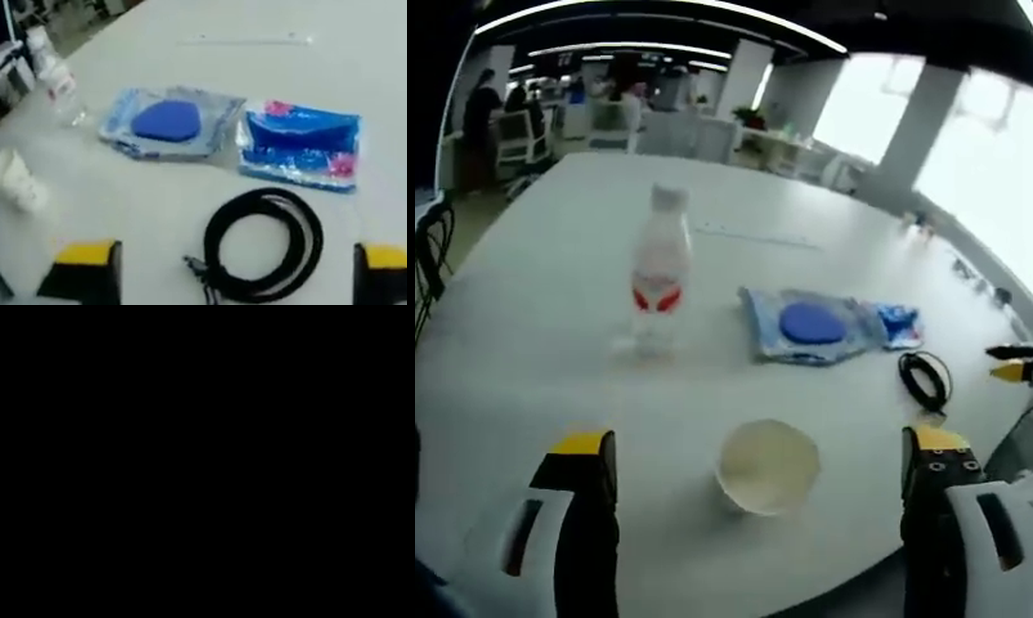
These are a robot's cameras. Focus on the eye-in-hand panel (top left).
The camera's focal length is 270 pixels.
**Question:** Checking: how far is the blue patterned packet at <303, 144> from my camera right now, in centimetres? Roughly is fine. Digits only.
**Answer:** 27

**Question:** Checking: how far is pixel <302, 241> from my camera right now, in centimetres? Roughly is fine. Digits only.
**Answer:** 22

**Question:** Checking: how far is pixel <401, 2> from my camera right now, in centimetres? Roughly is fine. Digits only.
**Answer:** 48

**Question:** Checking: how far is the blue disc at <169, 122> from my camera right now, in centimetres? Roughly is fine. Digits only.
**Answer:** 37

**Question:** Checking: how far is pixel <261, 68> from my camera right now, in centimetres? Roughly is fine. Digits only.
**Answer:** 42

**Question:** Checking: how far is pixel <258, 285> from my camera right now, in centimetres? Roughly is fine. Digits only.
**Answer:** 20

